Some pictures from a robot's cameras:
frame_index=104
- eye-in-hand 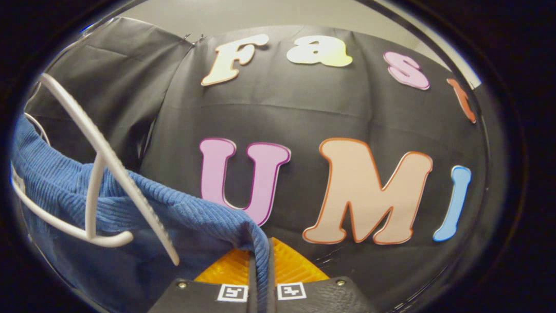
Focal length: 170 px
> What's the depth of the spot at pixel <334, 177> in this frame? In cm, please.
Roughly 36.4cm
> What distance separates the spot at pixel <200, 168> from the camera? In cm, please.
Roughly 50.5cm
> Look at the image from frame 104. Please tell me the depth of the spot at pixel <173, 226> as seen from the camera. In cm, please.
Roughly 10.2cm
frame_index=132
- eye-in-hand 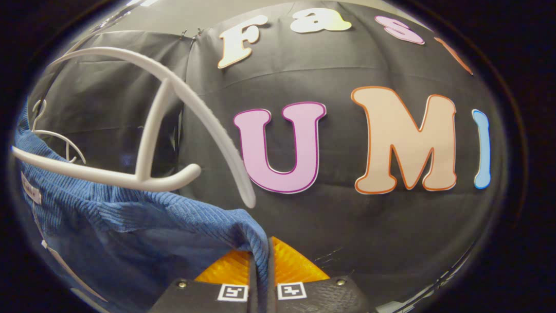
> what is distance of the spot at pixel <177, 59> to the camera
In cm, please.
Roughly 66.4cm
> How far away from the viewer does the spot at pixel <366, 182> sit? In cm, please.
Roughly 37.1cm
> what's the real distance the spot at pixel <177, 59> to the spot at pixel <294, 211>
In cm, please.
Roughly 107.1cm
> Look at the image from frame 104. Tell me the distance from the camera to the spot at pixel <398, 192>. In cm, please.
Roughly 32.6cm
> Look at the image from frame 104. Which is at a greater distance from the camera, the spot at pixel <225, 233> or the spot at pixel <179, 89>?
The spot at pixel <179, 89>
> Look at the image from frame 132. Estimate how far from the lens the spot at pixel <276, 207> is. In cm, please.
Roughly 50.7cm
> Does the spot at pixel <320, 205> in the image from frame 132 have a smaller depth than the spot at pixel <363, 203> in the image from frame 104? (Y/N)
N
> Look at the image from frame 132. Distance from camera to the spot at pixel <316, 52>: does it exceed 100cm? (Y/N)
N
